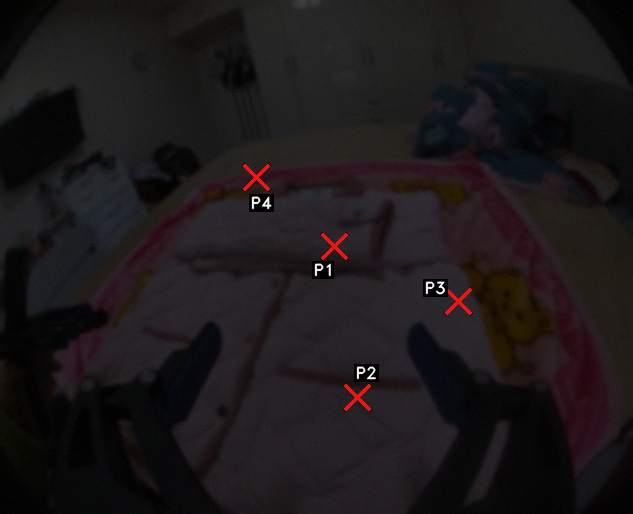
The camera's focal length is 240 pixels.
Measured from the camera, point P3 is 26.2 cm away.
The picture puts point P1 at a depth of 34.9 cm.
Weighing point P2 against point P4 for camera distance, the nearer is point P2.
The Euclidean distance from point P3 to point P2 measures 17.1 cm.
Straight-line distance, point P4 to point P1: 57.8 cm.
